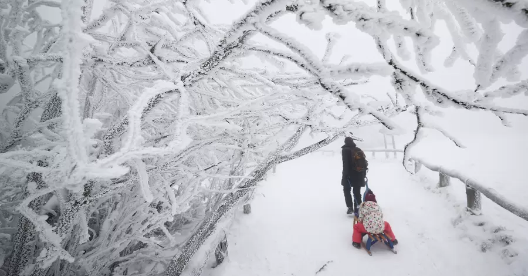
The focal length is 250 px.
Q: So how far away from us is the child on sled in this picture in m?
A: Estimated at 3.83 m.
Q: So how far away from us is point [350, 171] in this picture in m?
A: Estimated at 5.07 m.
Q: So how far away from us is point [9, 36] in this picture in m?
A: Estimated at 2.13 m.
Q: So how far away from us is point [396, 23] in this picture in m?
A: Estimated at 1.46 m.
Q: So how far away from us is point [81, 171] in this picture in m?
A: Estimated at 1.43 m.
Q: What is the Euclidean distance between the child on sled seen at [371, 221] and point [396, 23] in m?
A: Straight line: 3.20 m.
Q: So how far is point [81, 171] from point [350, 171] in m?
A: Roughly 4.63 m in a straight line.
